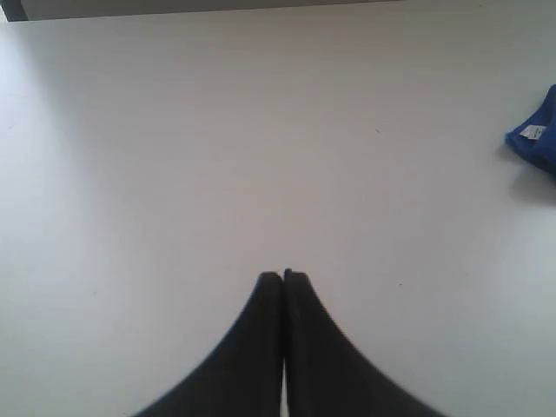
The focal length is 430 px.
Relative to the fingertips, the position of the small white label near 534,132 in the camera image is higher.
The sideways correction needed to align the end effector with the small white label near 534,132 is 213 millimeters to the right.
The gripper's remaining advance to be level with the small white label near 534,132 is 252 millimeters.
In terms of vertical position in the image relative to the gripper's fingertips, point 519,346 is further down.
